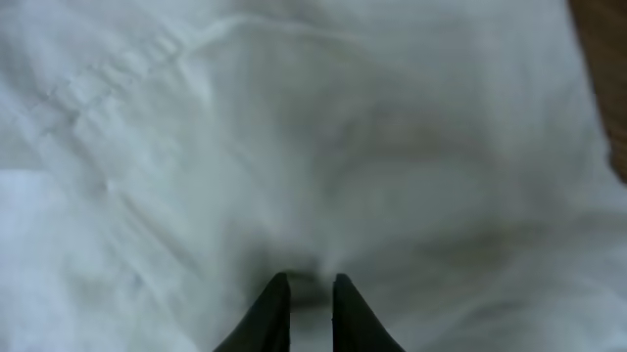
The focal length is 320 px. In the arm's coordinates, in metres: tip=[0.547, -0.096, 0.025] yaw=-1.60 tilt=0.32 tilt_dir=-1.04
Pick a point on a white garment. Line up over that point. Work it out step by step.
White garment: pixel (325, 137)
Going straight down, the gripper lands at: (293, 247)
Gap right in the picture ≈ 0.013 m
Gap up in the picture ≈ 0.040 m
Picture right, in the arm's axes = (cos(yaw), sin(yaw)) = (cos(-1.60), sin(-1.60)) = (-0.029, -1.000)
Picture up, in the arm's axes = (-sin(yaw), cos(yaw)) = (1.000, -0.029)
Move = gap right × picture right + gap up × picture up = 0.013 × (-0.029, -1.000) + 0.040 × (1.000, -0.029) = (0.040, -0.014) m
Target = tip + move = (0.547, -0.096) + (0.040, -0.014) = (0.587, -0.110) m
Distance to move = √(0.040² + (-0.014)²) = 0.042 m
Already lined up (within 0.02 m)? 0.042 ≥ 0.02, so no
